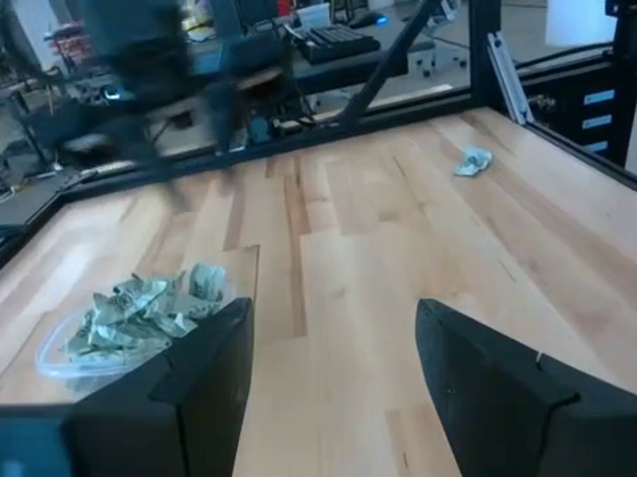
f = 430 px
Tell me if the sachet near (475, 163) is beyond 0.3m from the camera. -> yep
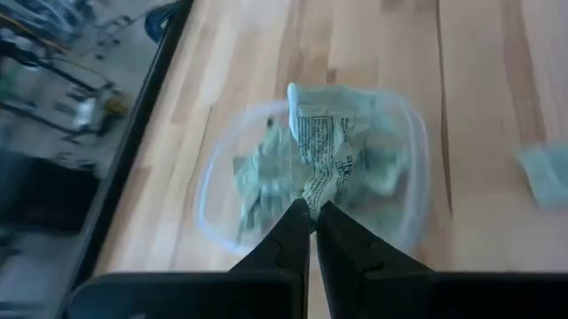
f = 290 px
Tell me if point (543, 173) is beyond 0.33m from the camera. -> nope
